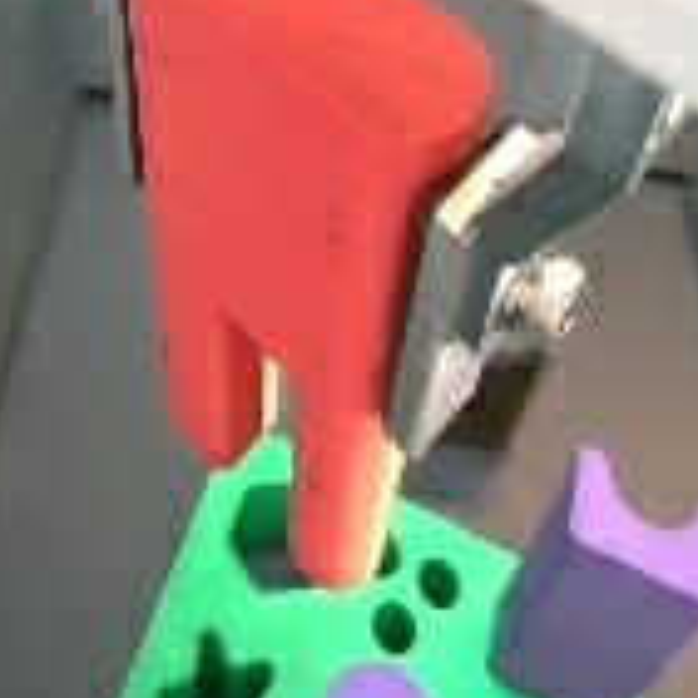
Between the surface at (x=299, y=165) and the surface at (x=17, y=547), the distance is 36.0 cm.
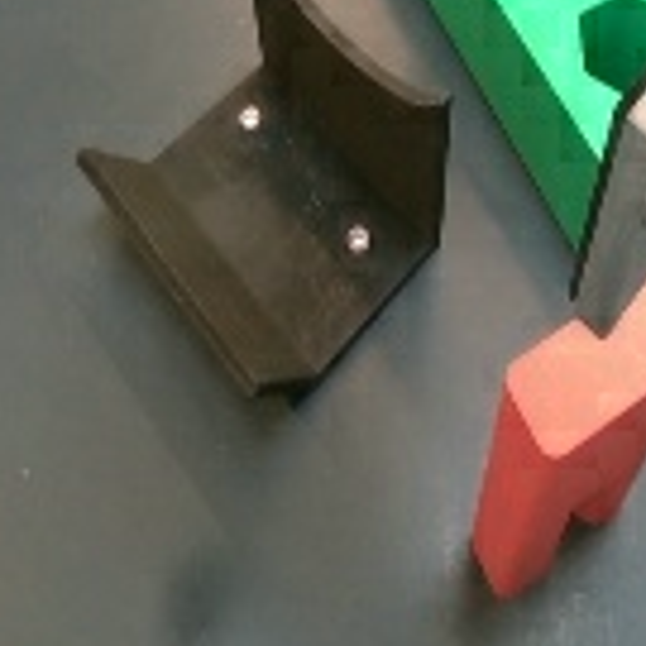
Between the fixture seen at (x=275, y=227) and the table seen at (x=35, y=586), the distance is 14.3 cm.
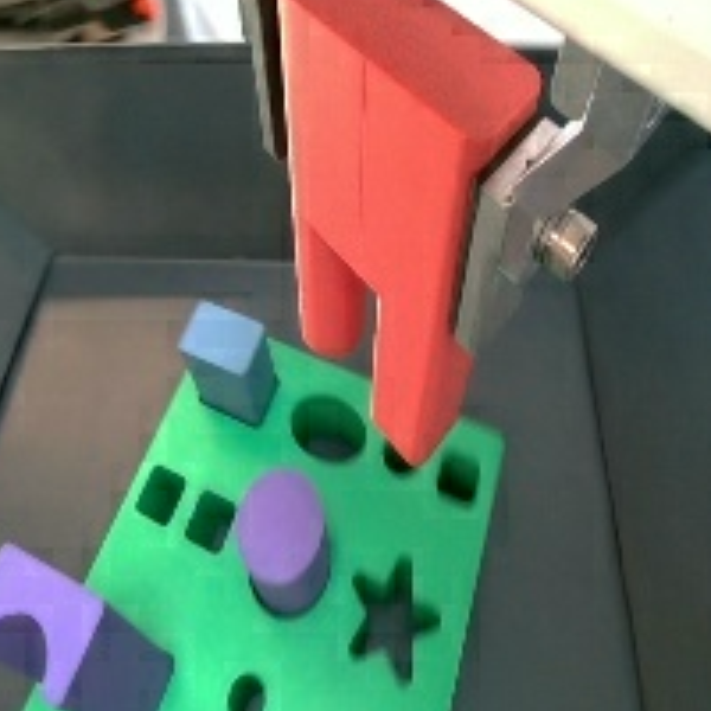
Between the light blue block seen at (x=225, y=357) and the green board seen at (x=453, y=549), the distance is 17.1 cm.
